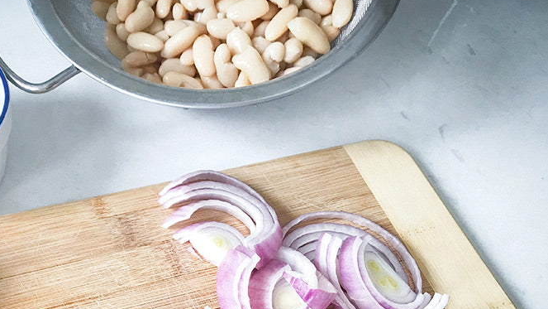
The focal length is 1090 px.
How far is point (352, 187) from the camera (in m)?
0.518
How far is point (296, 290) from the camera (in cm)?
46.9
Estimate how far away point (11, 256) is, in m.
0.481
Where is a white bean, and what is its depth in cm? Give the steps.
Pixel: (247, 9)
Edges: (226, 15), (268, 3)
Size in the image = √((268 - 226)² + (15 - 3)²) = 44 px
Physical size ≈ 2.1 cm
Distance from the camera = focal length · physical size / size in the image = 1090 · 2.1 / 44 = 52.0 cm
